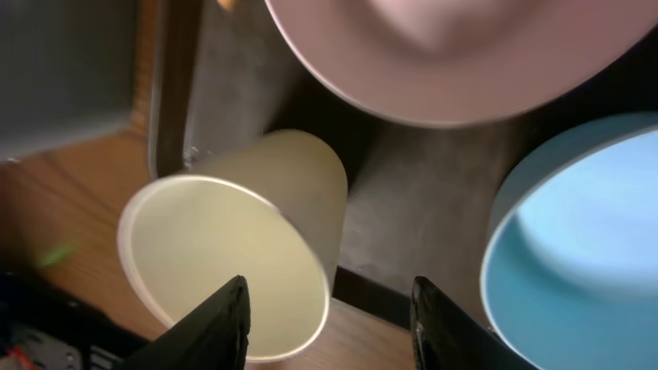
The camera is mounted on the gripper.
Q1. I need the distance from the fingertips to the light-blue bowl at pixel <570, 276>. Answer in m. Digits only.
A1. 0.145

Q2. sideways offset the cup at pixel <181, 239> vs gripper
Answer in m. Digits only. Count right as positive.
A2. -0.057

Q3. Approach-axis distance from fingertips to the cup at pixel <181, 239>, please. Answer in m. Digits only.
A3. 0.038

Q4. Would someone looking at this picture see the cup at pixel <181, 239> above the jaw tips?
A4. yes

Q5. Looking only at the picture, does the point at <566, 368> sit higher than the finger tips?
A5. no

